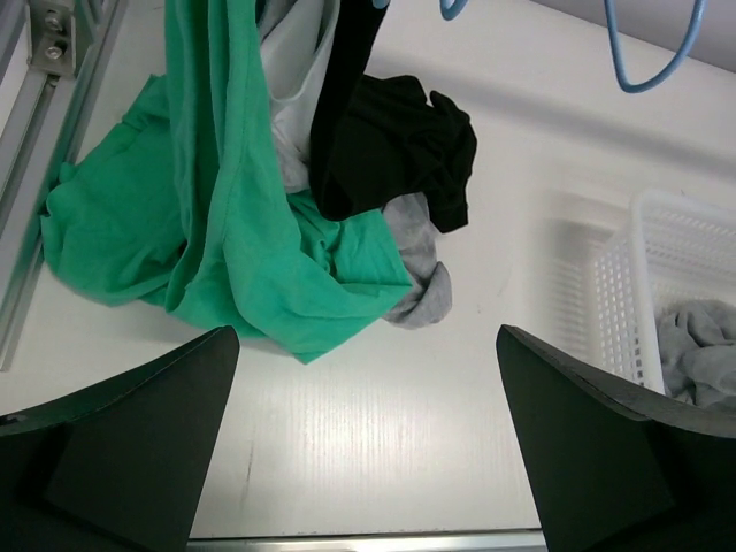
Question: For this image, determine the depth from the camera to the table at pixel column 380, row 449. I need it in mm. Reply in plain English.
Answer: The table at pixel column 380, row 449 is at a depth of 391 millimetres.

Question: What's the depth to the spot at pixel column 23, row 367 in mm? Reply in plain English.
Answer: Measured from the camera, the spot at pixel column 23, row 367 is 332 millimetres away.

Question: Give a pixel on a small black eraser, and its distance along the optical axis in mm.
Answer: I can't tell, because I don't see any small black eraser.

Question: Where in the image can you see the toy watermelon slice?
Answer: I can't spot any toy watermelon slice.

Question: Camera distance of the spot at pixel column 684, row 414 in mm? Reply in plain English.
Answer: The range from the camera to the spot at pixel column 684, row 414 is 76 millimetres.

